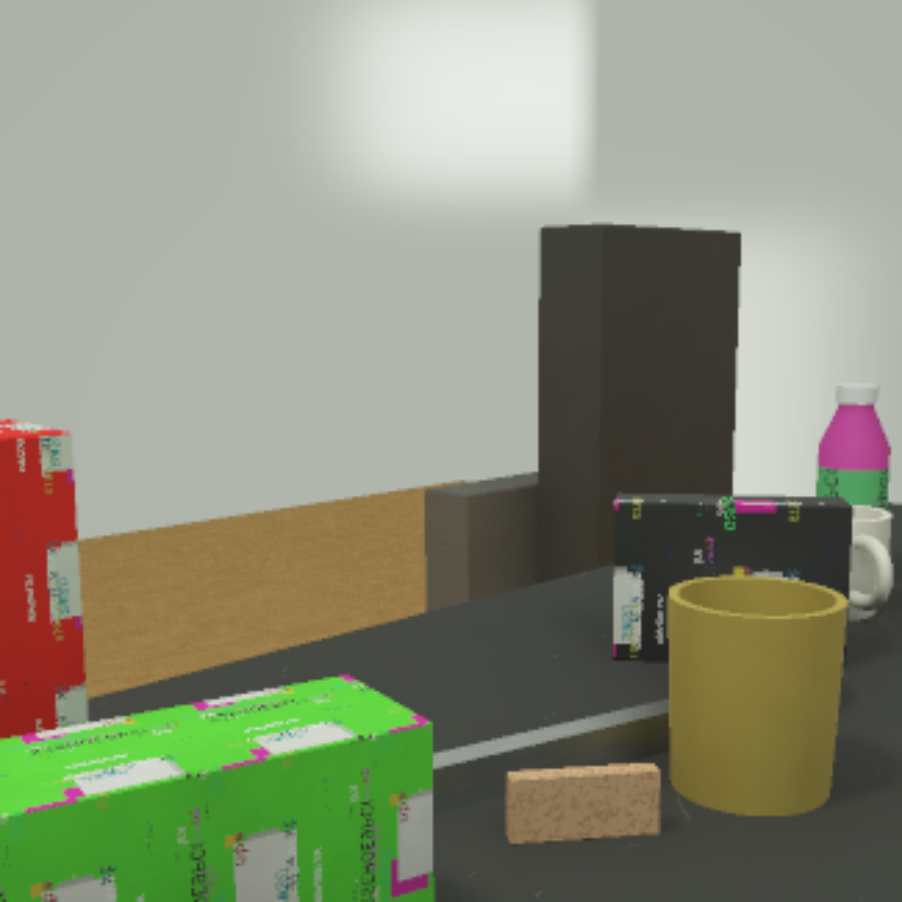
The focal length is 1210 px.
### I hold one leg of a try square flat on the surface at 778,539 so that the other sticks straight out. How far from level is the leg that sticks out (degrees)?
0

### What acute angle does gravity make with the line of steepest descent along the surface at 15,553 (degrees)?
0

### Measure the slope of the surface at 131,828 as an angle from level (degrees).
90

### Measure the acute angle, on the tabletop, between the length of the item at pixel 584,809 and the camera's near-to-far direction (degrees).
82

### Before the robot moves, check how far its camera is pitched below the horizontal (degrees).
7

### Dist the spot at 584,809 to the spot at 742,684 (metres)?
0.084

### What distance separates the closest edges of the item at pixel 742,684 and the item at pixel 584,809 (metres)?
0.031

